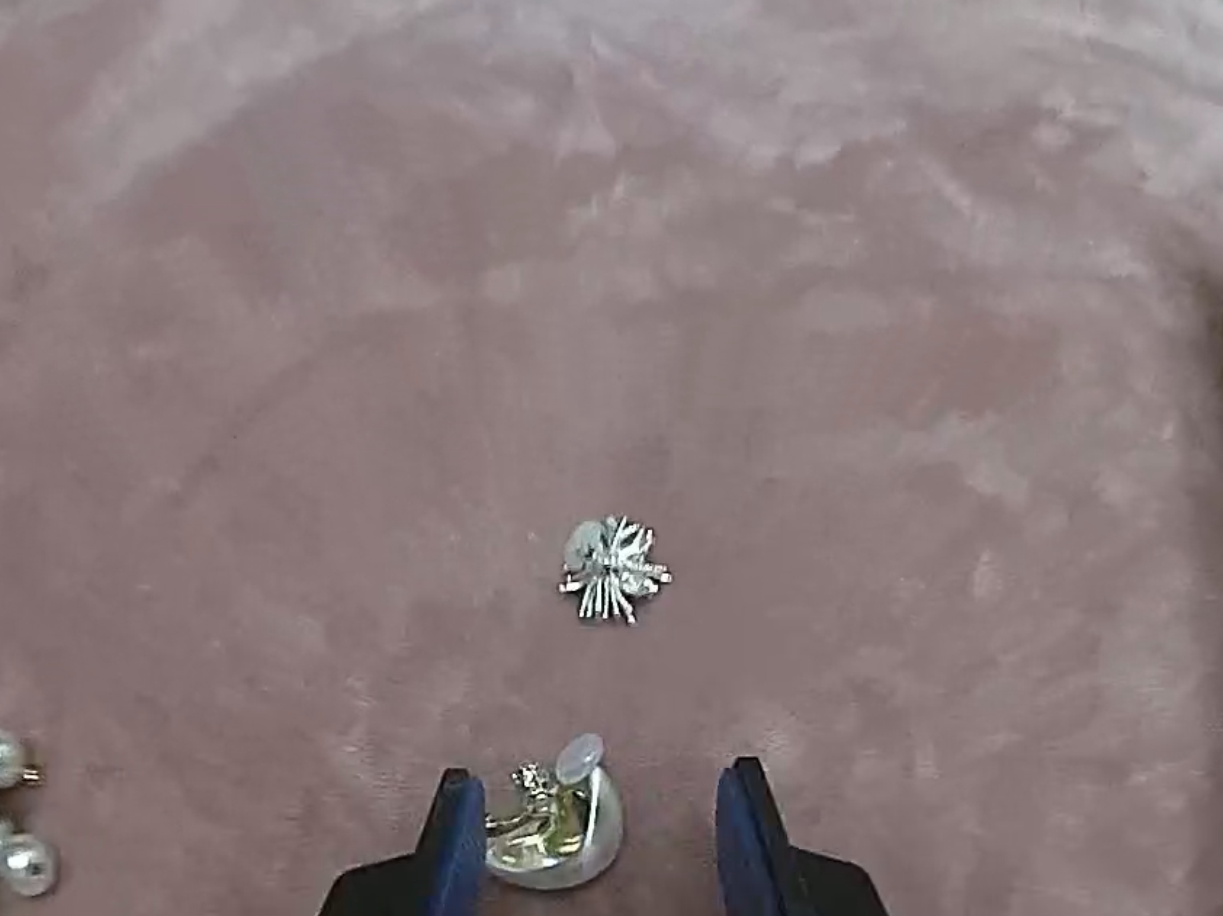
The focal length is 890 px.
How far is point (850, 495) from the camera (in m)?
0.174
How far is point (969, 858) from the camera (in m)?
0.139
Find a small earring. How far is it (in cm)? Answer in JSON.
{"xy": [565, 829], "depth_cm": 14.2}
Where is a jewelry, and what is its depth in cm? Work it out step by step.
Position in the image: (604, 561)
Edges: (564, 568), (669, 572)
Span in the image = sqrt((669 - 564)^2 + (572 - 568)^2) = 105 px
Physical span: about 2.0 cm
Depth = focal length * physical span / span in the image = 890 * 2.0 / 105 = 17.0 cm
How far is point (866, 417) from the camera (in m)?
0.183
